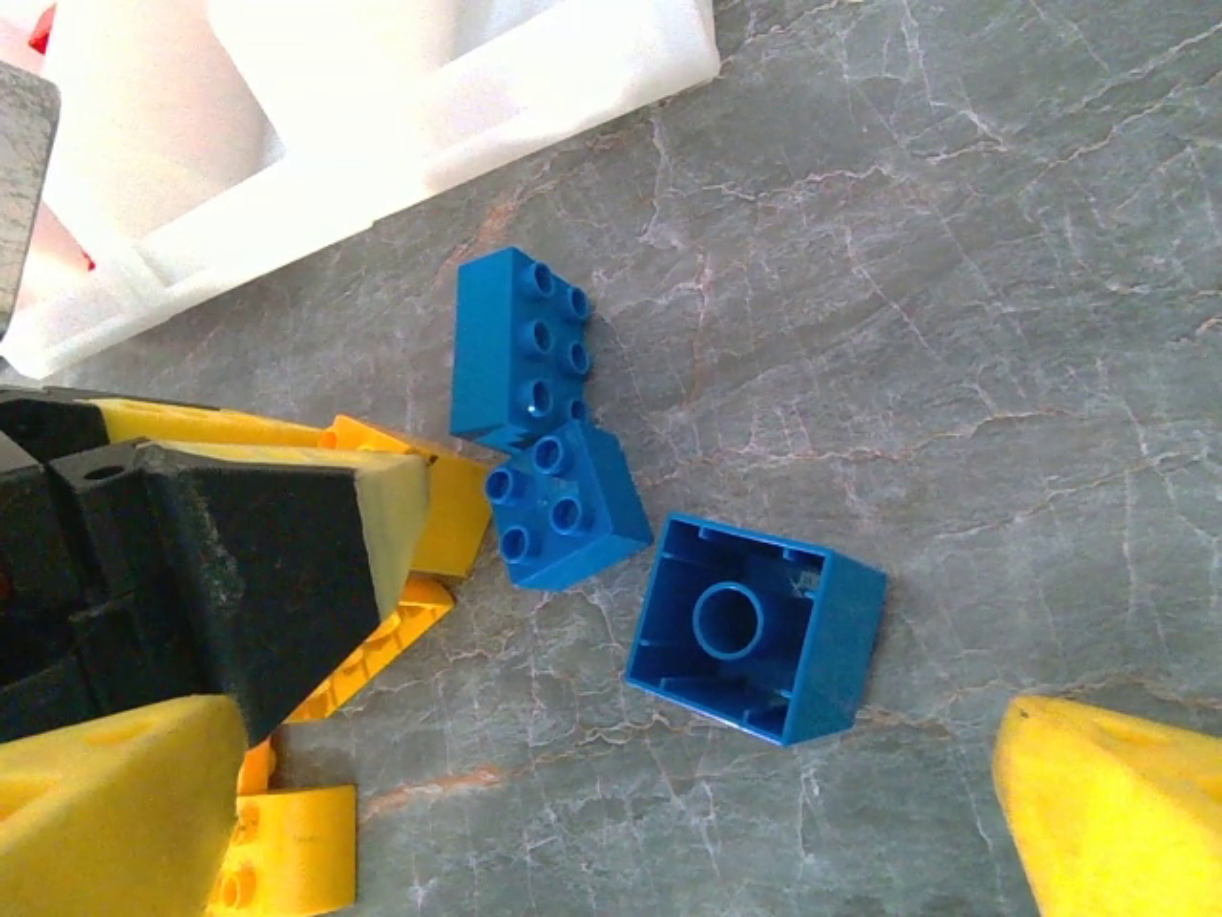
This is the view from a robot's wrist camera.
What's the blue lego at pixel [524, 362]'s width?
3.6 cm.

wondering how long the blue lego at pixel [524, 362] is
5.0 cm.

